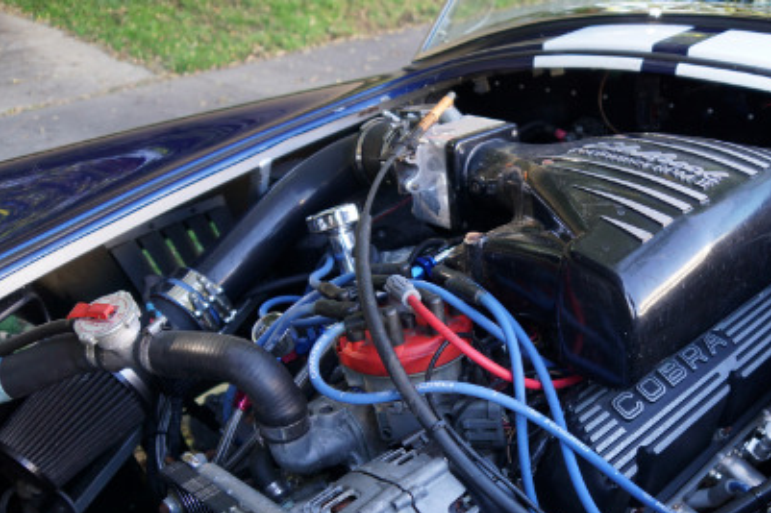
1. Which lies at the greater depth: the hose clamp at pixel (198, 298) or the rubber hose at pixel (431, 417)? Reply in plain English.
The hose clamp is further.
2. What's the length of the vector from the hose clamp at pixel (198, 298) to the rubber hose at pixel (431, 417)? Reply in plain English.
My estimate is 0.356 m.
3. How far away from the viewer does the spot at pixel (537, 181) sit? Reply in plain English.
I'd estimate 0.909 m.
4. Please report the distance between the lens and the red wire at pixel (475, 352). Reply in plain English.
It's roughly 0.828 m from the lens.
5. What is the direct line distance between the spot at pixel (408, 300) and the red wire at pixel (475, 352)? Reply in plain English.
Somewhere around 0.070 m.
